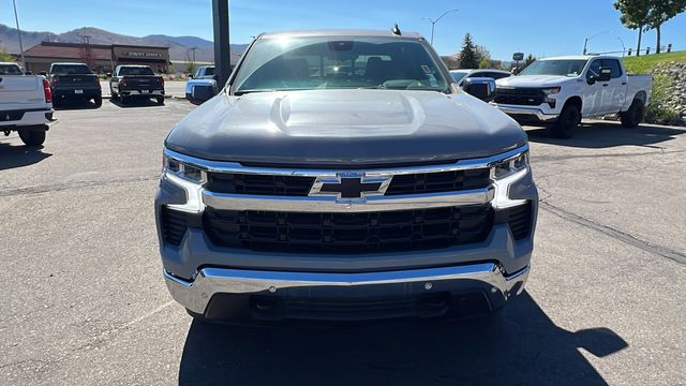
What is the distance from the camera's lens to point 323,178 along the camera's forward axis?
209cm

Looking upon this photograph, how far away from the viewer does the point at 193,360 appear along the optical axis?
106 inches

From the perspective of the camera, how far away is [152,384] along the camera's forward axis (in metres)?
2.50

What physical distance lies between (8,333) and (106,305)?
563 millimetres

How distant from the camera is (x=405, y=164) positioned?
212 cm

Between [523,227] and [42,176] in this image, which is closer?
[523,227]

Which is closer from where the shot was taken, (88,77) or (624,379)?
(624,379)

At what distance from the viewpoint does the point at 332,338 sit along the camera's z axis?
290cm

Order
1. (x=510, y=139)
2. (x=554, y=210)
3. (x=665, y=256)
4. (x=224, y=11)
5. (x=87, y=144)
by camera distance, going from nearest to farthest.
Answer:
(x=510, y=139) → (x=665, y=256) → (x=554, y=210) → (x=87, y=144) → (x=224, y=11)

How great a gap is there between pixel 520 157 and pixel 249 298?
1.48 metres

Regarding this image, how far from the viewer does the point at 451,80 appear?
3.74m

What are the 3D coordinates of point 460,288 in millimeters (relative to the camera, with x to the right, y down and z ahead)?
(528, 431, 2189)

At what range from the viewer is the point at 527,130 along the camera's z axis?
532 inches

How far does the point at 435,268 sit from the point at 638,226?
12.9ft

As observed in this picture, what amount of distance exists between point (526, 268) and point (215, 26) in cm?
1513

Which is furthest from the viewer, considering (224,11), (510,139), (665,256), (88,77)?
(88,77)

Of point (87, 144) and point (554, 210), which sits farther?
point (87, 144)

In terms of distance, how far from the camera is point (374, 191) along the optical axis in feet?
6.92

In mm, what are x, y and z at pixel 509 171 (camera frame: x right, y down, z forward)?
(806, -106, 2354)

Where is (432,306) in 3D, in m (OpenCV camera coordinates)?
(0.41, 0.52, 2.25)

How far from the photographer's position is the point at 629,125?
14016 millimetres

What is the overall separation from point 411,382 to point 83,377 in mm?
1704

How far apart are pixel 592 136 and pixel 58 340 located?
12366 mm
